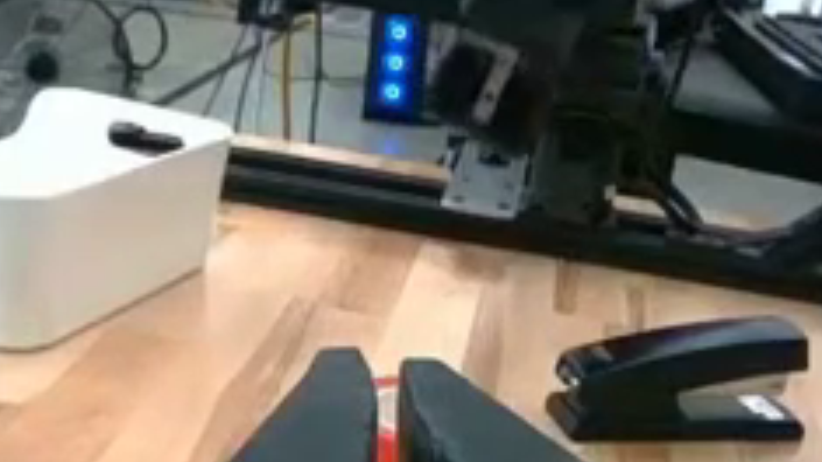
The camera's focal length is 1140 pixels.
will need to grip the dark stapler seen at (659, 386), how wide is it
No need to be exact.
5 centimeters, roughly.
